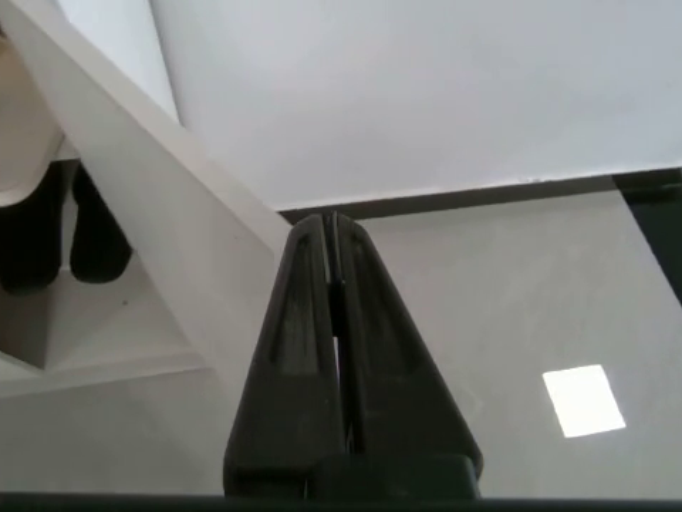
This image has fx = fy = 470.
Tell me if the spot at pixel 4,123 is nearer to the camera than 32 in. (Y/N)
Y.

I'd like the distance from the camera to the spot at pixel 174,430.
32.5 in.

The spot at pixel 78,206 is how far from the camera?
22.6 in.

